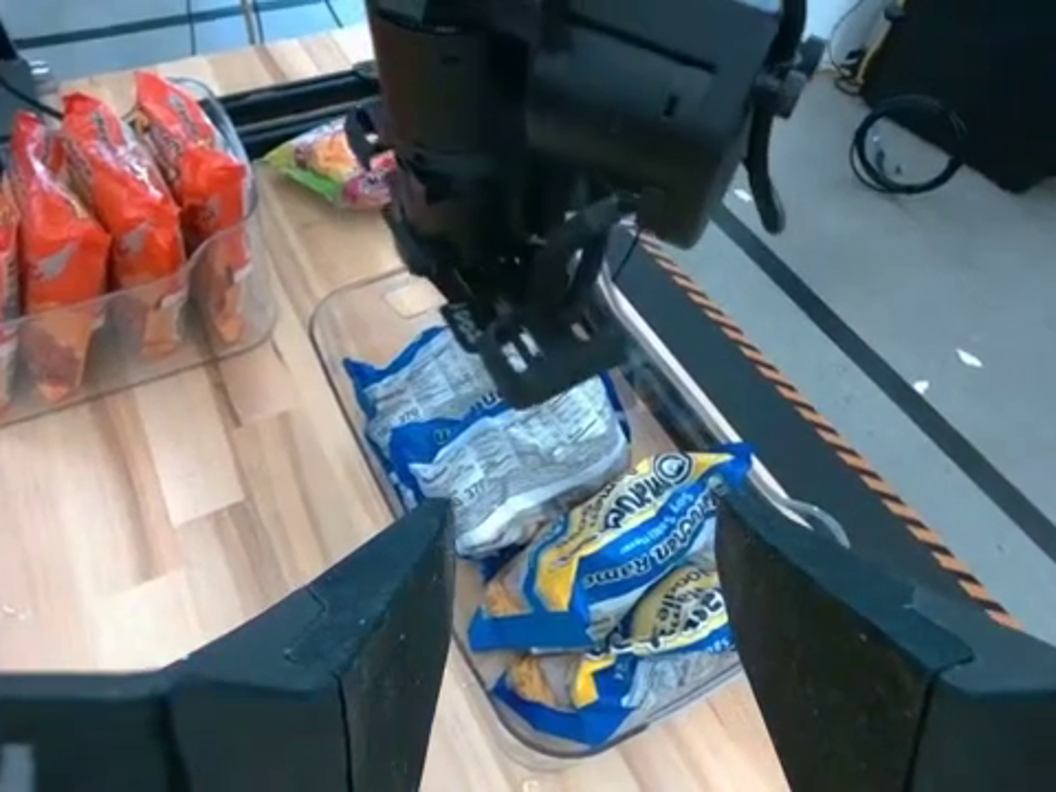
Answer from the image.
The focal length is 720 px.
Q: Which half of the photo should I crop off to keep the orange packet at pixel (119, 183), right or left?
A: right
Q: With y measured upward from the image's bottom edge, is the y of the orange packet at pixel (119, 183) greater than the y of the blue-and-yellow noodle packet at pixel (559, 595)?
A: yes
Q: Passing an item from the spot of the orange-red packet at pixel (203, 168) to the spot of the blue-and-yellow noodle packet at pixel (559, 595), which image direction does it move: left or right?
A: right
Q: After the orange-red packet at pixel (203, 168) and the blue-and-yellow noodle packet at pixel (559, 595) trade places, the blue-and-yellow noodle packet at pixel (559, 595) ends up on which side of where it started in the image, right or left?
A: left
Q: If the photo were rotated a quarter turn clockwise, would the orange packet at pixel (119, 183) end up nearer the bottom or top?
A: top
